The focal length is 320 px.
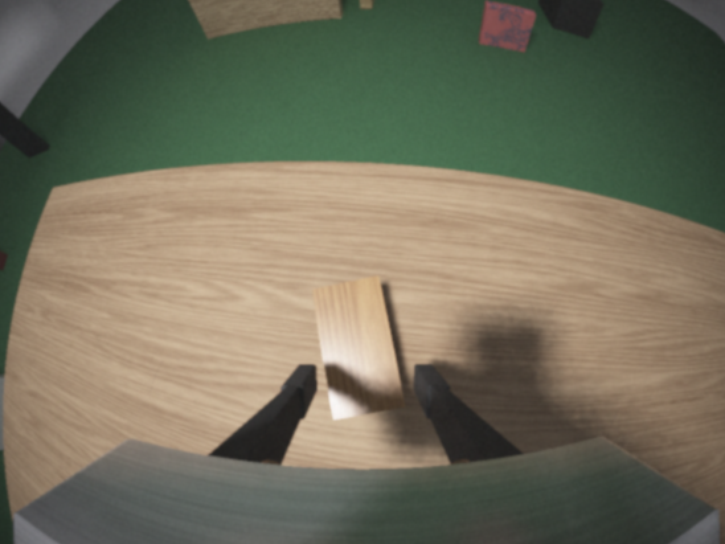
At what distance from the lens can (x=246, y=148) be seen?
1.123 metres

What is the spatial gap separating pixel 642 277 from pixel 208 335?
0.364m

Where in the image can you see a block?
(357,348)

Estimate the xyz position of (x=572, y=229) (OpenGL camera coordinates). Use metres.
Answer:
(0.172, 0.036, -0.226)

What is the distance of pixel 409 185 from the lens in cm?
25.0

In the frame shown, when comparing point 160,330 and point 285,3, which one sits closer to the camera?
point 160,330

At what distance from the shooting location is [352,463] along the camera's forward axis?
0.622 feet

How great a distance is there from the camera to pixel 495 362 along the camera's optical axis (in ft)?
0.662

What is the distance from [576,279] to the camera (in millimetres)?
213

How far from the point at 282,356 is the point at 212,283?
0.085 m

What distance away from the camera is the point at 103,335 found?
0.238m

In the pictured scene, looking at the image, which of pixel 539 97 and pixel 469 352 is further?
pixel 539 97

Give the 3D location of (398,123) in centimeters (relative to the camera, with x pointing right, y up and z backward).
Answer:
(12.9, 53.9, -108.8)

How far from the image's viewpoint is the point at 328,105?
1.153 meters

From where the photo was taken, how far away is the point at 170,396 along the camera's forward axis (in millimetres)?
215

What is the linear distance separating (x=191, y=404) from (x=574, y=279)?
1.024 feet

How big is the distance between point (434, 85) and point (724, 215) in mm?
1574
